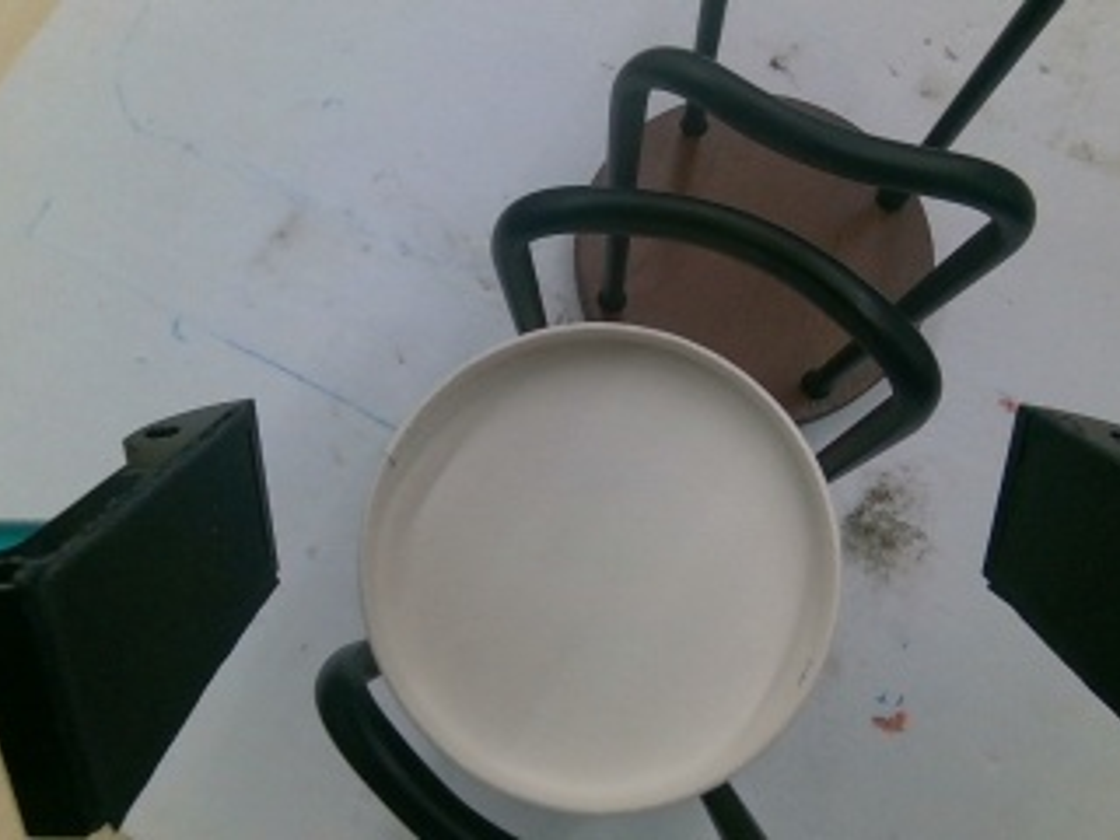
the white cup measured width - 2.2in
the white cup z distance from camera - 3.6in
